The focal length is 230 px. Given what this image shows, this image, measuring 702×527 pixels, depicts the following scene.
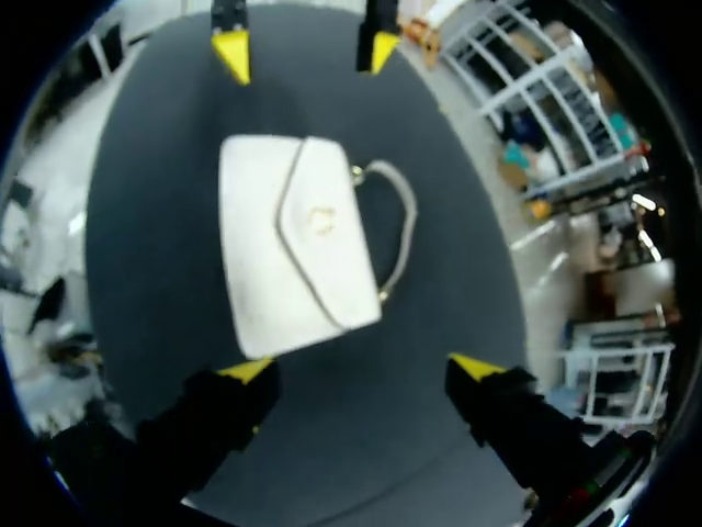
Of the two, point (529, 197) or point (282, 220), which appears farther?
point (529, 197)

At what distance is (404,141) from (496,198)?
190.5cm

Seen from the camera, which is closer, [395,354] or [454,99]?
[395,354]

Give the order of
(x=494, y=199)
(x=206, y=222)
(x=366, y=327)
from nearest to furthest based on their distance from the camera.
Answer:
1. (x=206, y=222)
2. (x=366, y=327)
3. (x=494, y=199)

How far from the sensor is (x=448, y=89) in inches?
75.34

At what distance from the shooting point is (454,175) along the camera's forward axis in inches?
15.20

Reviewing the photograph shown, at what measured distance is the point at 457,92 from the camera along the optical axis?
200.4cm

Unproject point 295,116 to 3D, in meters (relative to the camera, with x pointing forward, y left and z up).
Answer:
(0.268, 0.093, 0.221)

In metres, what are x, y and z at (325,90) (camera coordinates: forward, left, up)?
(0.297, 0.060, 0.302)

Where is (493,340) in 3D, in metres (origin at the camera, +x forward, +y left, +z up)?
(0.362, -0.237, -0.123)

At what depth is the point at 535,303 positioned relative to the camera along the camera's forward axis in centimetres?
202.9

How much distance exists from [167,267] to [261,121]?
219 millimetres

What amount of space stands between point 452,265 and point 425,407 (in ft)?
0.708

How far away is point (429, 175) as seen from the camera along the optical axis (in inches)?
13.93

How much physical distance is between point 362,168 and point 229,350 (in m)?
0.277

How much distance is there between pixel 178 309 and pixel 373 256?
9.10 inches

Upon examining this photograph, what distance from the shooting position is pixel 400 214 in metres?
0.312

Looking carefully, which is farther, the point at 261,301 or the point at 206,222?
the point at 206,222

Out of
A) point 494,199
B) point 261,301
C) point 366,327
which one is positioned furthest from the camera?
point 494,199

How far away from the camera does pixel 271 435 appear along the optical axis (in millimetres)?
196

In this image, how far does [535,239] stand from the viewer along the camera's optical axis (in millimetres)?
2225

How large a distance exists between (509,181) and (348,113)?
2.294m

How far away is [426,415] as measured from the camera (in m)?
0.280
